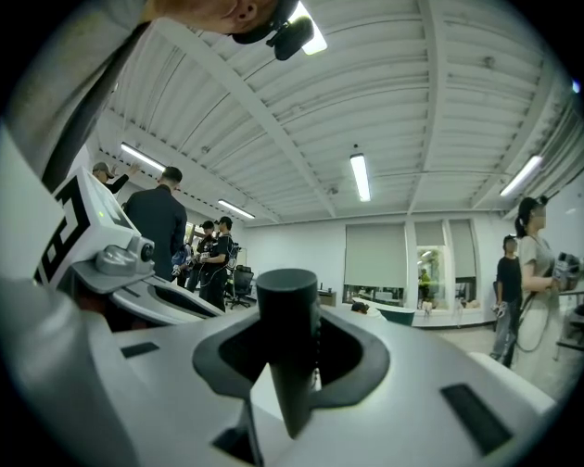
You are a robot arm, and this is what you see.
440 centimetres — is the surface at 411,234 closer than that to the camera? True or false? true
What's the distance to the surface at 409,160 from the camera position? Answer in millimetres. 1649 millimetres
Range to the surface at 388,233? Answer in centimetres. 304.1 centimetres
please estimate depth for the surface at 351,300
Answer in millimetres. 3075 millimetres
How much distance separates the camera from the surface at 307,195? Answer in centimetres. 313.1 centimetres
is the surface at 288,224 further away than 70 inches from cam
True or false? true
